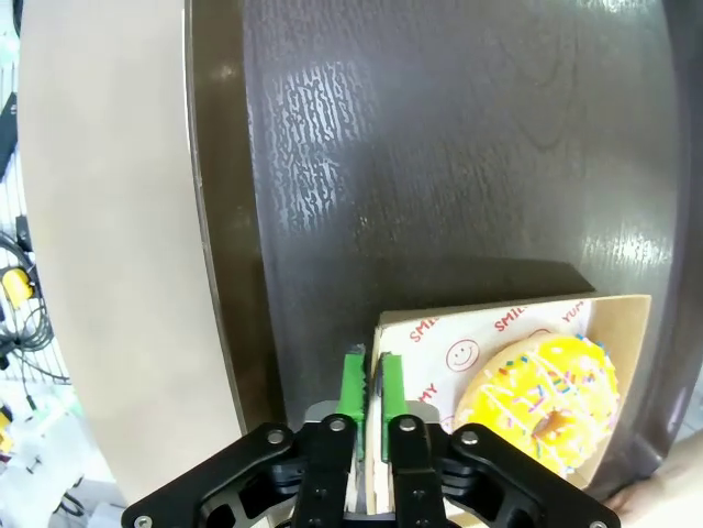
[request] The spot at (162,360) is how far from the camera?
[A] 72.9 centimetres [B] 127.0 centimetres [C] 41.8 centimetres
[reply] C
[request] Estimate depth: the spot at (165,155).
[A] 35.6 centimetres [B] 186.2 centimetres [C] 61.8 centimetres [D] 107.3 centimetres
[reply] A
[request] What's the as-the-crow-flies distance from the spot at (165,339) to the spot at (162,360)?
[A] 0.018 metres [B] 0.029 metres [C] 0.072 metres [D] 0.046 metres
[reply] B
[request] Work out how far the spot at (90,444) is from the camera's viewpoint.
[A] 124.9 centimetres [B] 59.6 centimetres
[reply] B
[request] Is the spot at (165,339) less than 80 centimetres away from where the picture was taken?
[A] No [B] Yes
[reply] B
